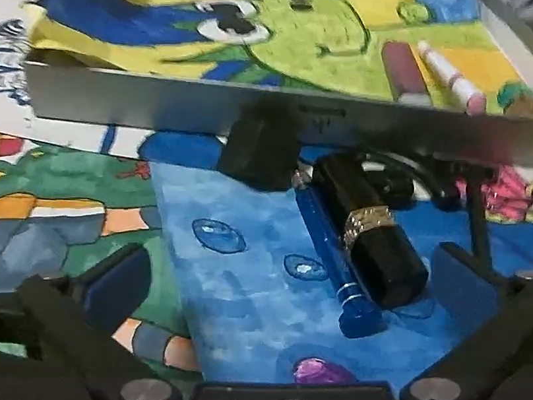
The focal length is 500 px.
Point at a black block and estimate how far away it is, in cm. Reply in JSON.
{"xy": [259, 151], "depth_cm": 23.7}
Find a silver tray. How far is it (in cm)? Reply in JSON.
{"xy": [154, 98], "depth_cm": 25.3}
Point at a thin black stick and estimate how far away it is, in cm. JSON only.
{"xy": [477, 218], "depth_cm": 22.2}
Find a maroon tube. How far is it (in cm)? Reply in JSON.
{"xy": [400, 70], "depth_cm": 32.4}
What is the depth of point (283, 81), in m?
0.323
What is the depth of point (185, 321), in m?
0.170
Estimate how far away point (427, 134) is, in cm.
26.2
